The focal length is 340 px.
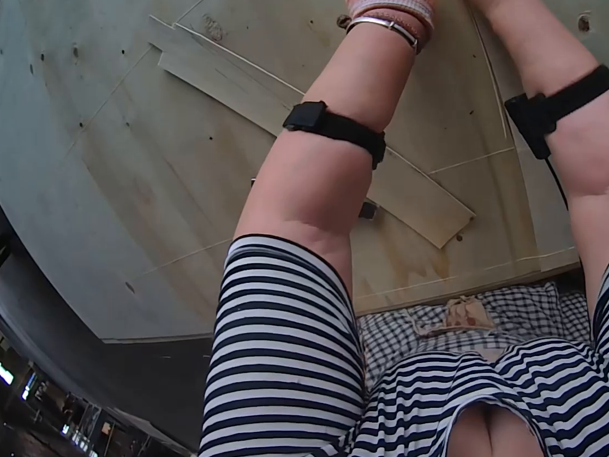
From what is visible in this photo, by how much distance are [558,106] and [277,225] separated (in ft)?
0.79

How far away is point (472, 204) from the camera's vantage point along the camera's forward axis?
0.45 m

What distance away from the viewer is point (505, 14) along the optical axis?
0.21 metres

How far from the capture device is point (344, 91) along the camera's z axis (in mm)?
242

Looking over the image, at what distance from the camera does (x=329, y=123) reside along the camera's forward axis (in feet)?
0.81

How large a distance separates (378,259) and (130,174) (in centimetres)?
54.2

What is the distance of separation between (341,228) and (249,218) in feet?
0.24

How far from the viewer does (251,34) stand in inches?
16.05

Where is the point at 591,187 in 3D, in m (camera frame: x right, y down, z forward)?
(0.212, -0.031, 0.183)

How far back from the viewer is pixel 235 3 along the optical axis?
0.38m

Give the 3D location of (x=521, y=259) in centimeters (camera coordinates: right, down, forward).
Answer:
(35.5, 5.4, 47.3)

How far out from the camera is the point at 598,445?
4.08 inches

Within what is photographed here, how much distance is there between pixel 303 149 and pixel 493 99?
0.28m

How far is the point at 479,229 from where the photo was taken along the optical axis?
47.1 centimetres

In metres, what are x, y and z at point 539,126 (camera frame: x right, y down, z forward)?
(0.204, -0.093, 0.236)

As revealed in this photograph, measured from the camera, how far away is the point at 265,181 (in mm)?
253

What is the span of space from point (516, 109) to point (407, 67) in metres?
0.12

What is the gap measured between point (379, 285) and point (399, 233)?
0.13 meters
